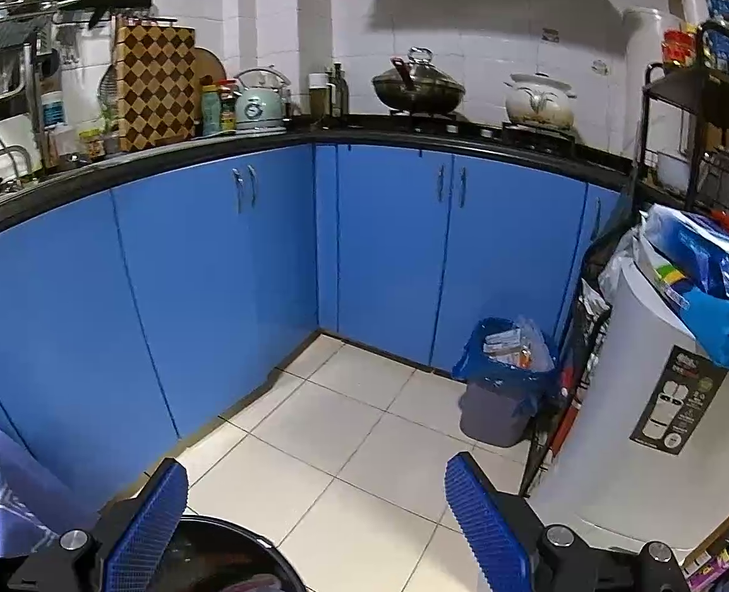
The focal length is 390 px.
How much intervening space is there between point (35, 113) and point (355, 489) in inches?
55.01

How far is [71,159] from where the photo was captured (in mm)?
835

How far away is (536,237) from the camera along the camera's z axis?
0.98m

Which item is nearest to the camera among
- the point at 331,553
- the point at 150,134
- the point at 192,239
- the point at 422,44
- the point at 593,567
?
the point at 593,567

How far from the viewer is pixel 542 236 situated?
97.3 centimetres

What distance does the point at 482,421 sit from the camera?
1.03 meters

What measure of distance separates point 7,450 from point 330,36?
1.83 meters

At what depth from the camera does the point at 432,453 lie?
1.01 metres

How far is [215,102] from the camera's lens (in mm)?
1305

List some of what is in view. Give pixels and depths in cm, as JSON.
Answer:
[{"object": "bin", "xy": [216, 558], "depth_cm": 29.7}]

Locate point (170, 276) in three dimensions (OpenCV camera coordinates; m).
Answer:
(-0.434, -0.055, 0.801)

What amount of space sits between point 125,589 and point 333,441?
3.400ft

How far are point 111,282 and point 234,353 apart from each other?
462mm

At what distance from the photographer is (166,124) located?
107.0 cm

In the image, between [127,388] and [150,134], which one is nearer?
[127,388]

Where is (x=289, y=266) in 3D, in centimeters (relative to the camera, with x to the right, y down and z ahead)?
(-23.6, -9.6, 121.5)

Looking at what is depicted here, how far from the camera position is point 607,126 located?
116.0 centimetres

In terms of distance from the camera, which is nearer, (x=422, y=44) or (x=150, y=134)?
(x=150, y=134)
